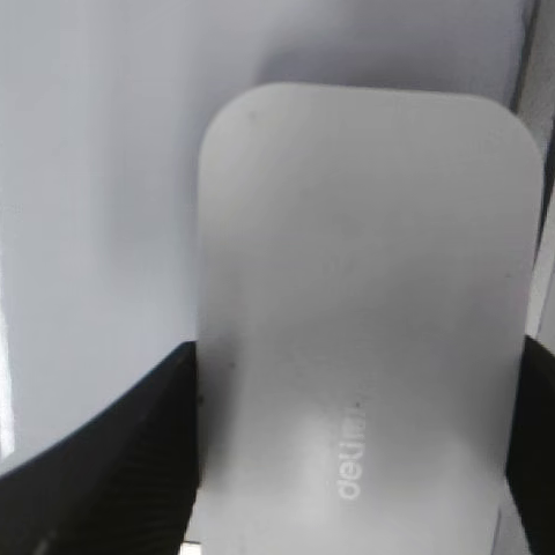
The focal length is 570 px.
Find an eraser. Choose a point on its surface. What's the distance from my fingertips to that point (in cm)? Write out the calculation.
Where the fingertips would meet: at (353, 375), depth ≈ 12.1 cm
Eraser: at (362, 313), depth ≈ 10.0 cm
Ahead = object depth - fingertip depth = 10.0 - 12.1 = -2.1 cm
Right of the fingertips ≈ 0.2 cm
Down from the fingertips ≈ -1.5 cm
Total distance = sqrt(ahead^2 + right^2 + down^2) = sqrt((-2.1)^2 + 0.2^2 + (-1.5)^2) = 2.6 cm
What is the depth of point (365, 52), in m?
0.131
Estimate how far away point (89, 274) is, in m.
0.152
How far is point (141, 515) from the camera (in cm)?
8.0
